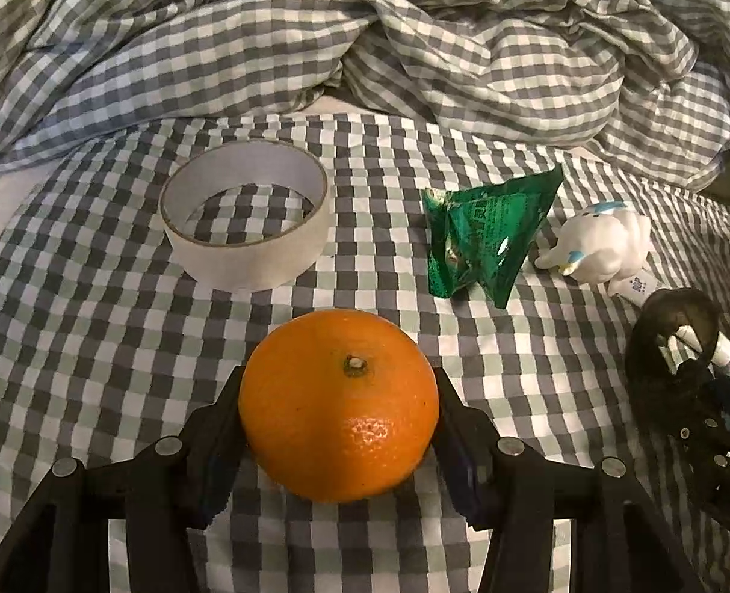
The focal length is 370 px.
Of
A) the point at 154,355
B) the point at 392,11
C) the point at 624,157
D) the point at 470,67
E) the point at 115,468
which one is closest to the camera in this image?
the point at 115,468

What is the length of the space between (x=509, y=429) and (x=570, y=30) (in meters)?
0.30

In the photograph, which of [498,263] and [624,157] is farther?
[624,157]

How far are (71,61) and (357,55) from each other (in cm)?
20.2

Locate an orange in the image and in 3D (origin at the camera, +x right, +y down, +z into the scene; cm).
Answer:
(339, 414), at (-0.5, 2.6, 7.9)

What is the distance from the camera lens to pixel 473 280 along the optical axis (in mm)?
161

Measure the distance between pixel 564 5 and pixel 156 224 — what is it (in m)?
0.33

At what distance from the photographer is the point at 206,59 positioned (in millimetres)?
184

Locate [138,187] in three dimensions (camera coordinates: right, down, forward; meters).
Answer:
(-0.128, -0.061, 0.177)

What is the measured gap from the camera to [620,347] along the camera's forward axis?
0.555ft

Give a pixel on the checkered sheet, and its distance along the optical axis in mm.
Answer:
(81, 350), 124 mm

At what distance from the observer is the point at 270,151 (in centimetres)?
18.5

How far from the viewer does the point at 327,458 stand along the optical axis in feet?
0.26

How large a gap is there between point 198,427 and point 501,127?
26.8cm

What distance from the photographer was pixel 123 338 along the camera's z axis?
13.3 centimetres

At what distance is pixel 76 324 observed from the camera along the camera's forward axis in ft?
0.43

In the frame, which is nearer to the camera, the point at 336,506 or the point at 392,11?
the point at 336,506

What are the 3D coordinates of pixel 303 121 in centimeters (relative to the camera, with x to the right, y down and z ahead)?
(-4.0, -11.6, 22.4)

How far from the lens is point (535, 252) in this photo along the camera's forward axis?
0.20 m

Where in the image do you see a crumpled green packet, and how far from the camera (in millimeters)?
(484, 238), 154 millimeters
